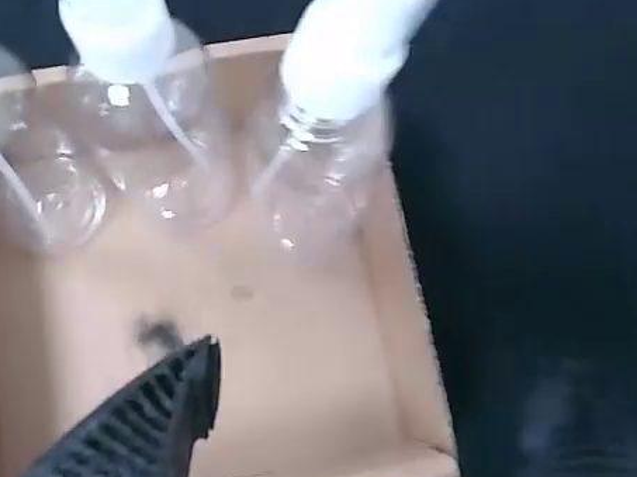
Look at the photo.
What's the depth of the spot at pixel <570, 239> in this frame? 25.1 cm.
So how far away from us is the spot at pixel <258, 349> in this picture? 23.3 cm or so.
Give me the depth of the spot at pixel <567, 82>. Maybe 26.7 cm.
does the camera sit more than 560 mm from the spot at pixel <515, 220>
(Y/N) N
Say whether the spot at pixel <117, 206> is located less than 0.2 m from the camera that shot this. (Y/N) N
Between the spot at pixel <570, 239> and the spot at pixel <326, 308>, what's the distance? It comes to 9.7 cm.
